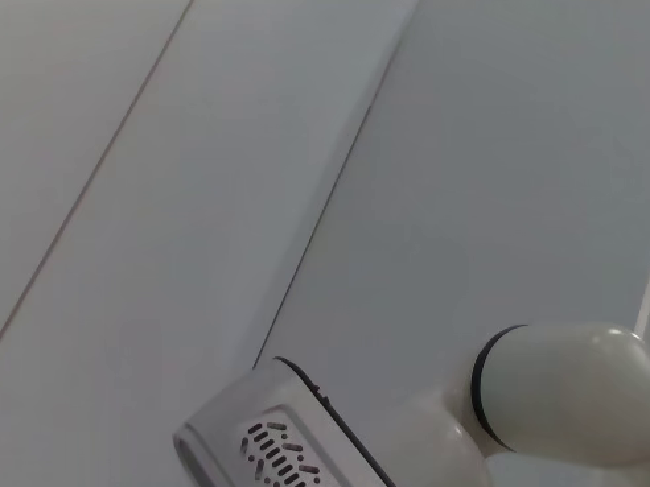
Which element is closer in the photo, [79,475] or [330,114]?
[79,475]

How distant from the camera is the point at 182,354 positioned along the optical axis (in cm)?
81.7

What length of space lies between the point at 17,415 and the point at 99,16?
12.39 inches

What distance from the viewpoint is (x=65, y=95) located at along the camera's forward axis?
0.595 m

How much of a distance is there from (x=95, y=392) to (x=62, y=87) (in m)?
0.272

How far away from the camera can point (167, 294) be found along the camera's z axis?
769 millimetres

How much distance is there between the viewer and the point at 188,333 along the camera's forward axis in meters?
0.819

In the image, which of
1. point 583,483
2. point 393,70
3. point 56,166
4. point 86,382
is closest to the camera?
point 56,166

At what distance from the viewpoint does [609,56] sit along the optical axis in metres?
1.004

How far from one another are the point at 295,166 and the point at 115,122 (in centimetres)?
32.3

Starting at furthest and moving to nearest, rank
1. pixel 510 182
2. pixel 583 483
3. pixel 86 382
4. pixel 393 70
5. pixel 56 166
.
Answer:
pixel 393 70
pixel 510 182
pixel 583 483
pixel 86 382
pixel 56 166

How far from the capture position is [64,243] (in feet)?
2.064

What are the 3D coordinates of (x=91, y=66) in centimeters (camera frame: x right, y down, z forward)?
(-17.8, -13.5, 61.1)

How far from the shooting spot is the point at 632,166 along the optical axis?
0.930 meters

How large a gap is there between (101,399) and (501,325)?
0.435 metres

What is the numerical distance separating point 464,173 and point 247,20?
1.147ft

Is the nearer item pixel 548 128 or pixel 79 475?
pixel 79 475

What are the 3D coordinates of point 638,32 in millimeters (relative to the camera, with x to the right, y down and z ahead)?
(382, -258, 1006)

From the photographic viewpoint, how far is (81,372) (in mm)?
682

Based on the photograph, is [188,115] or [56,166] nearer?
[56,166]

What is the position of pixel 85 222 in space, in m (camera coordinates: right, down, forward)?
(-0.193, -0.017, 0.644)

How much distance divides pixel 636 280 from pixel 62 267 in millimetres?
587

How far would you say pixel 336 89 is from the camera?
99.0cm
